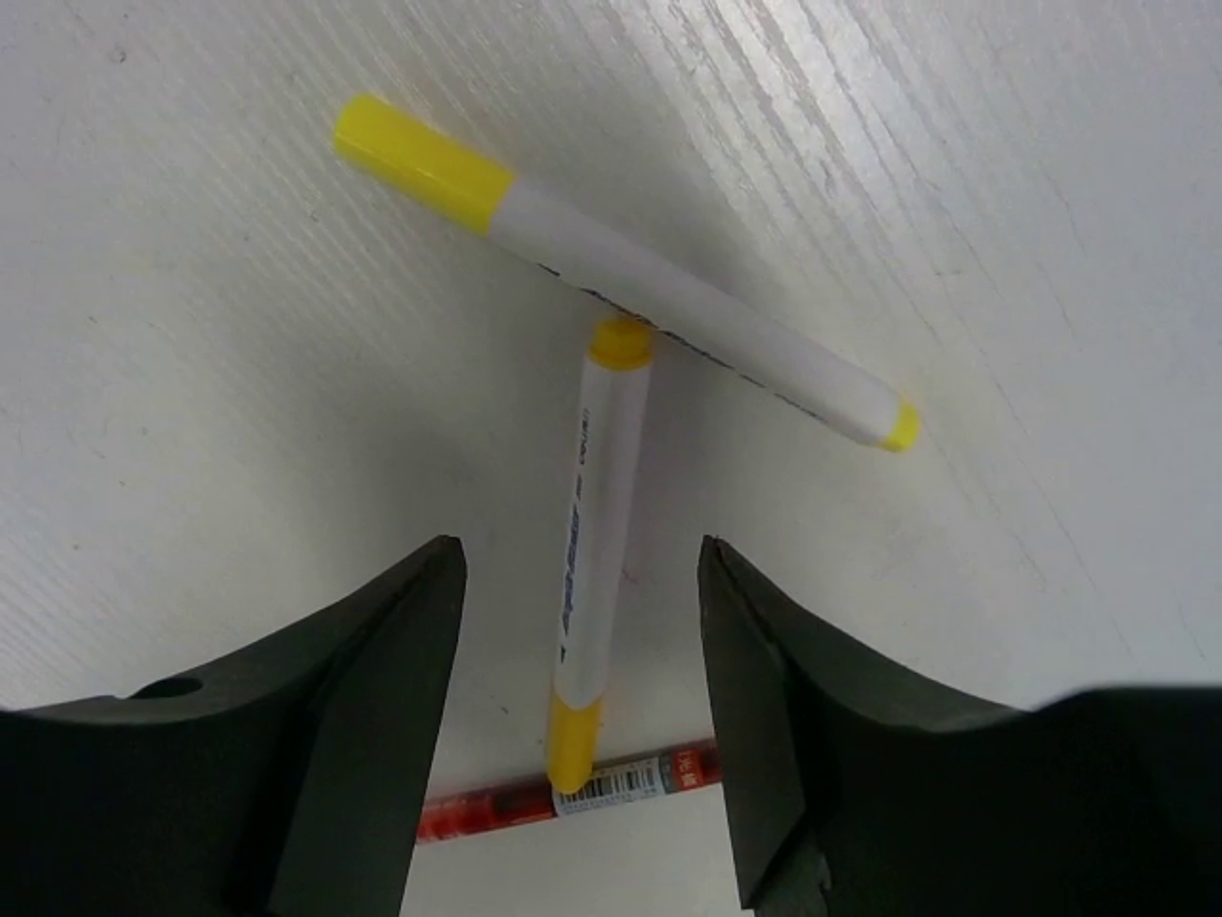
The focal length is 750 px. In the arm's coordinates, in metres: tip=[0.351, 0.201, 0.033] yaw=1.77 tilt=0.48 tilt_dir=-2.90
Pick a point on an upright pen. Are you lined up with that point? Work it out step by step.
Upright pen: pixel (594, 545)
Spot straight below the gripper: (585, 513)
Gap right in the picture ≈ 0.002 m
Gap up in the picture ≈ -0.009 m
Picture right, in the arm's axes = (cos(yaw), sin(yaw)) = (cos(1.77), sin(1.77)) = (-0.198, 0.980)
Picture up, in the arm's axes = (-sin(yaw), cos(yaw)) = (-0.980, -0.198)
Move = gap right × picture right + gap up × picture up = 0.002 × (-0.198, 0.980) + (-0.009) × (-0.980, -0.198) = (0.008, 0.004) m
Target = tip + move = (0.351, 0.201) + (0.008, 0.004) = (0.359, 0.205) m
Length of the move = √(0.008² + 0.004²) = 0.009 m
Lined up (within 0.02 m)? 0.009 < 0.02, so yes
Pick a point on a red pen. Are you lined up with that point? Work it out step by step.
Red pen: pixel (556, 791)
Spot straight below the gripper: (585, 513)
Gap right in the picture ≈ -0.008 m
Gap up in the picture ≈ -0.083 m
Picture right, in the arm's axes = (cos(yaw), sin(yaw)) = (cos(1.77), sin(1.77)) = (-0.198, 0.980)
Picture up, in the arm's axes = (-sin(yaw), cos(yaw)) = (-0.980, -0.198)
Move = gap right × picture right + gap up × picture up = -0.008 × (-0.198, 0.980) + (-0.083) × (-0.980, -0.198) = (0.083, 0.009) m
Target = tip + move = (0.351, 0.201) + (0.083, 0.009) = (0.434, 0.210) m
Length of the move = √(0.083² + 0.009²) = 0.083 m
Lined up (within 0.02 m)? 0.083 ≥ 0.02, so no
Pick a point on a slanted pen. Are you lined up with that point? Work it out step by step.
Slanted pen: pixel (615, 287)
Spot straight below the gripper: (585, 513)
Gap right in the picture ≈ 0.006 m
Gap up in the picture ≈ 0.051 m
Picture right, in the arm's axes = (cos(yaw), sin(yaw)) = (cos(1.77), sin(1.77)) = (-0.198, 0.980)
Picture up, in the arm's axes = (-sin(yaw), cos(yaw)) = (-0.980, -0.198)
Move = gap right × picture right + gap up × picture up = 0.006 × (-0.198, 0.980) + 0.051 × (-0.980, -0.198) = (-0.051, -0.004) m
Target = tip + move = (0.351, 0.201) + (-0.051, -0.004) = (0.300, 0.197) m
Length of the move = √((-0.051)² + (-0.004)²) = 0.051 m
Lined up (within 0.02 m)? 0.051 ≥ 0.02, so no
